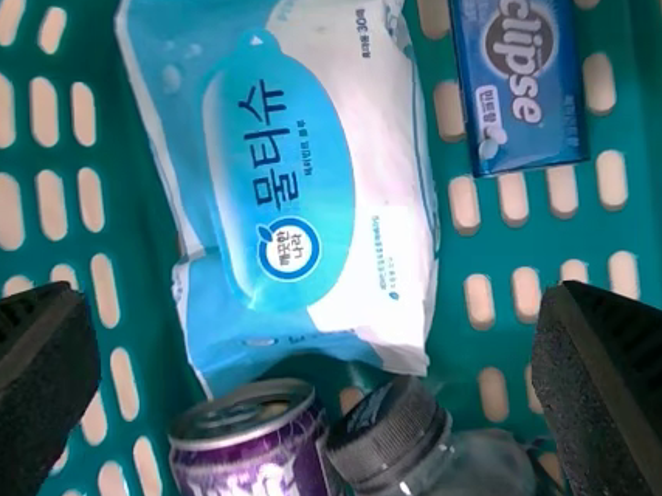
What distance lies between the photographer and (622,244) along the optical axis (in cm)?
21.8

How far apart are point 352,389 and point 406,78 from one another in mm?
122

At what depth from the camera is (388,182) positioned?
7.24 inches

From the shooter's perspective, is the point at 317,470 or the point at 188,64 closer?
the point at 188,64

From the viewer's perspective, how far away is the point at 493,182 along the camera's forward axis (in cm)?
22.0

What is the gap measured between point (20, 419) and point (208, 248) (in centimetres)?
10.6

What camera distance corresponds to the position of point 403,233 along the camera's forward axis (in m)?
0.187

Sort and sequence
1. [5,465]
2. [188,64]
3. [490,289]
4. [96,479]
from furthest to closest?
[490,289] → [96,479] → [188,64] → [5,465]

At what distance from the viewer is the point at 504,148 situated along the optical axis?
197 millimetres

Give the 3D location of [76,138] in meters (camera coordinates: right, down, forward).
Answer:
(-0.087, -0.038, 0.211)

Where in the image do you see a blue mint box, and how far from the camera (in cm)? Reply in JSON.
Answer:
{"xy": [517, 53], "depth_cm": 19.3}

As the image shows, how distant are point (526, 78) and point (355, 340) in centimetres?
10.4

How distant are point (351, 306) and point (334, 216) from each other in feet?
0.096

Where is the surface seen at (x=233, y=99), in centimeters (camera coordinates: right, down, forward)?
(-2.8, -4.3, 17.7)

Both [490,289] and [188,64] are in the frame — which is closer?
[188,64]

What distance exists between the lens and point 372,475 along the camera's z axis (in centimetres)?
18.7

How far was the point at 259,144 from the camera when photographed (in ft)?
0.593

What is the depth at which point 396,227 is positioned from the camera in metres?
0.187
